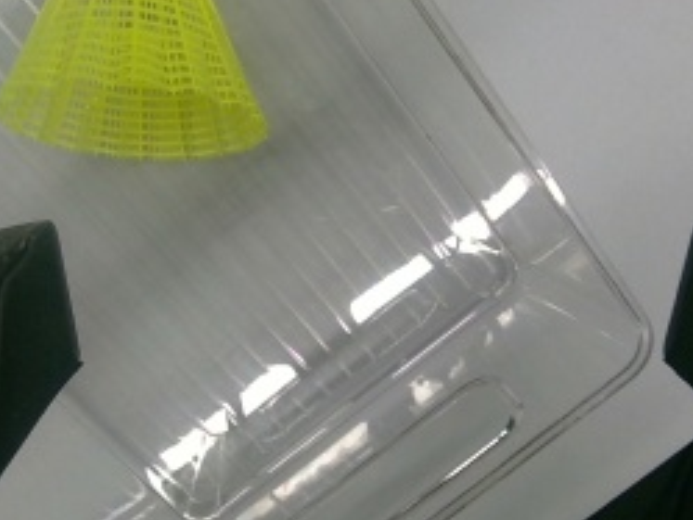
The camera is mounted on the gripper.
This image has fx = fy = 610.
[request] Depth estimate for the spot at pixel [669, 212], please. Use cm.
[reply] 24.0
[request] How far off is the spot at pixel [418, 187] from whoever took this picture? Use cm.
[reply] 21.6
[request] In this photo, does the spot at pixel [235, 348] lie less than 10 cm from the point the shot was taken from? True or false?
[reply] False
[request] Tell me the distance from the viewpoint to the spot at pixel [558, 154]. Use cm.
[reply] 23.0
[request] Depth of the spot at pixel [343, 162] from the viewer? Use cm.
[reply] 21.0
